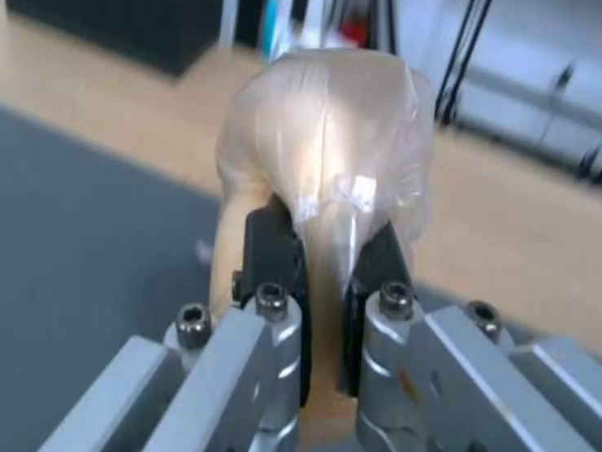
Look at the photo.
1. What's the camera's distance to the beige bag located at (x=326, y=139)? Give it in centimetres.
Roughly 11.9 centimetres
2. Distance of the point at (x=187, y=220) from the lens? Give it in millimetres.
Roughly 252 millimetres
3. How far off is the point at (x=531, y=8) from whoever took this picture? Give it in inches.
Roughly 94.6 inches
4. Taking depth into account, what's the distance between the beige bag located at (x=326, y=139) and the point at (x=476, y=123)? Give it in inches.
Roughly 113.8 inches
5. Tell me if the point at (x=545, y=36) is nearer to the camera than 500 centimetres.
Yep
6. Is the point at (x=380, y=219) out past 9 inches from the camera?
Nope
